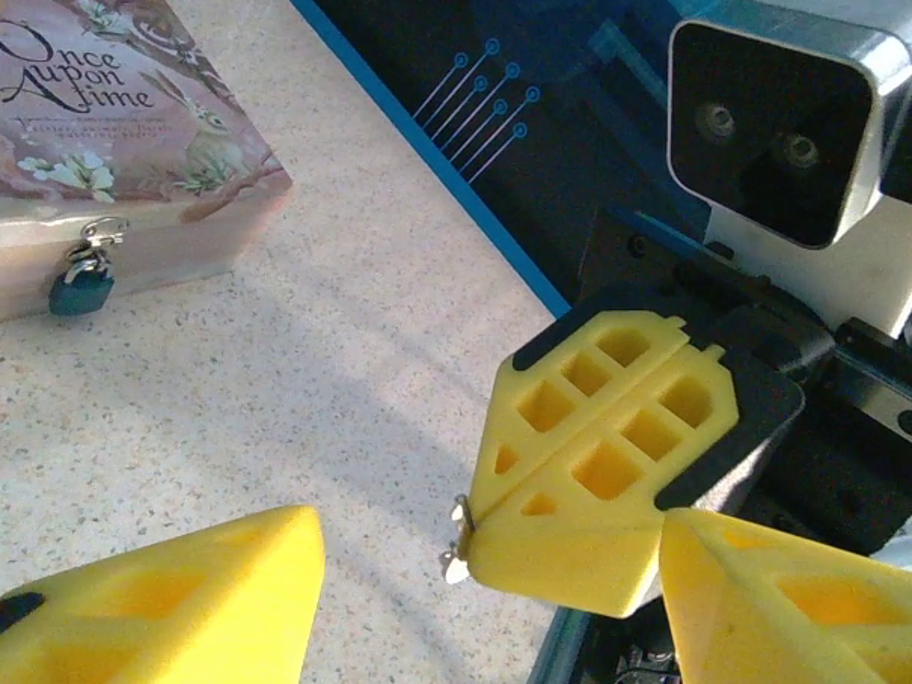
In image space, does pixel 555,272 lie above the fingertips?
Yes.

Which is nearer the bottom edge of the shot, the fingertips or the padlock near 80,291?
The fingertips are nearer the bottom of the shot than the padlock near 80,291.

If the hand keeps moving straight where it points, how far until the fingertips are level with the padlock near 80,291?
Something like 7.7 inches.

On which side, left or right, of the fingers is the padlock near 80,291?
It's left for the padlock near 80,291.

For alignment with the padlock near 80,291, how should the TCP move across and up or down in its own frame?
It's 8.2 inches left and 1.8 inches down in the gripper's frame.

